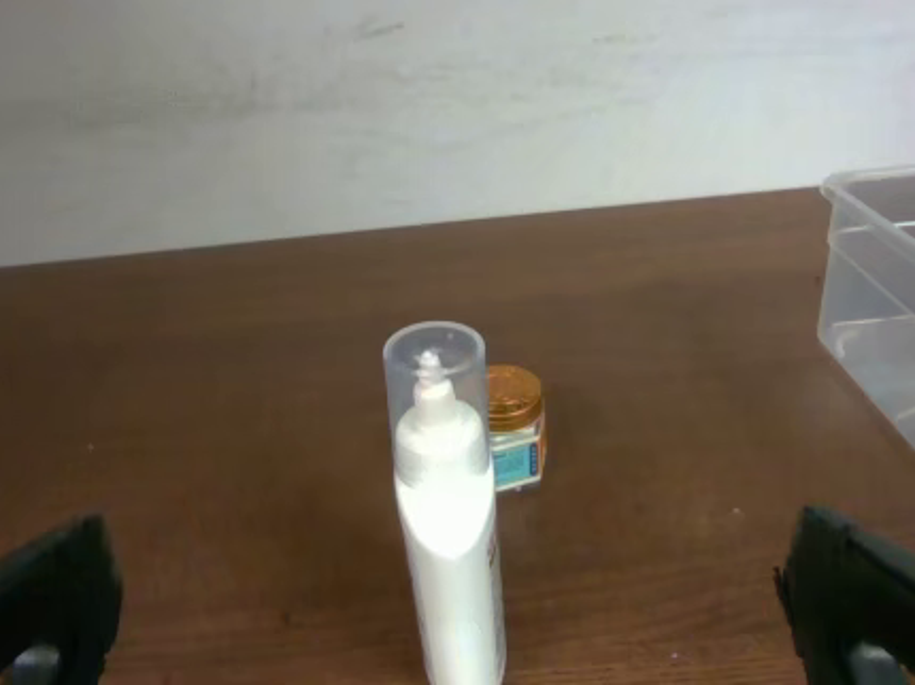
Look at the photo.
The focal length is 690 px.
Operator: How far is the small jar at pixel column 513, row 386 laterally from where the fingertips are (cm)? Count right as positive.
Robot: +3
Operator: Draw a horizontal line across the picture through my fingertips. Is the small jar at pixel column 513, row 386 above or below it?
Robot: above
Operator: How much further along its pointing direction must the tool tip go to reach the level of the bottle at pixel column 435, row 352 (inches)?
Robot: 4
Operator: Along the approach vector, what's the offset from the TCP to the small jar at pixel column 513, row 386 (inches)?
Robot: 8
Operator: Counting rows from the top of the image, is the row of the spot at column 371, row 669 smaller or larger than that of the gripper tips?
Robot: larger
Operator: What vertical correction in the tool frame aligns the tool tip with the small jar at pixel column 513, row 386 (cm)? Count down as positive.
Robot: +10
